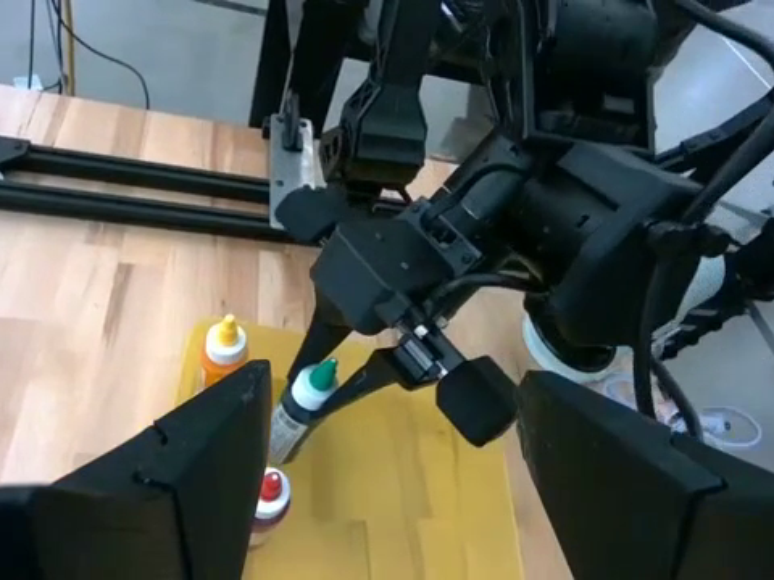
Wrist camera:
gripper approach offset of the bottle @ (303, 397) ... 19 centimetres
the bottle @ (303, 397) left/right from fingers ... Left 4 centimetres
